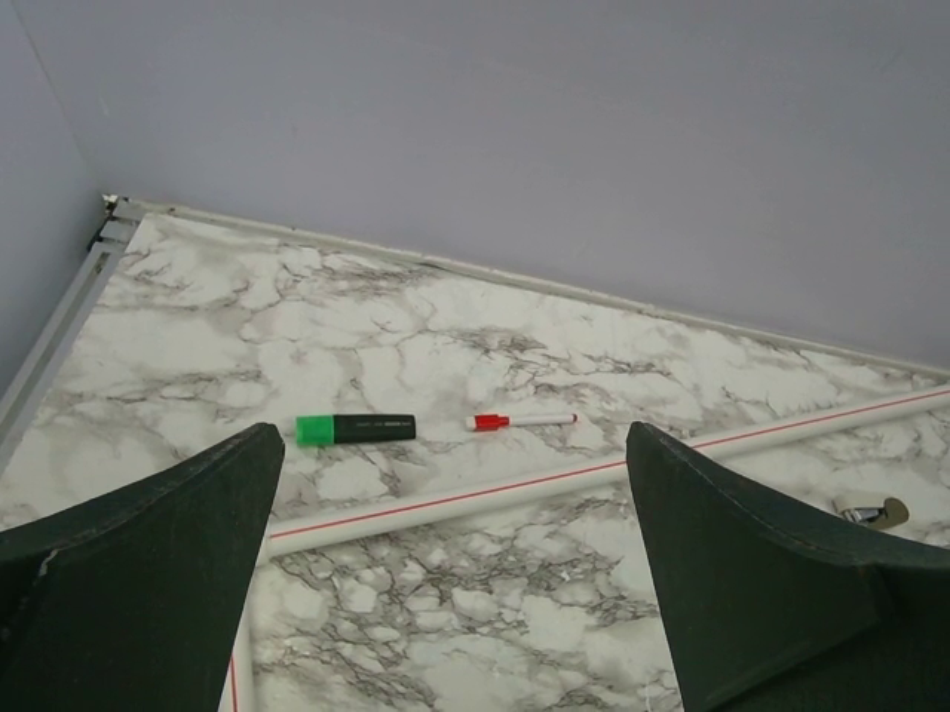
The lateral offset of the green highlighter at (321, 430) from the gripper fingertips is 13 cm to the left.
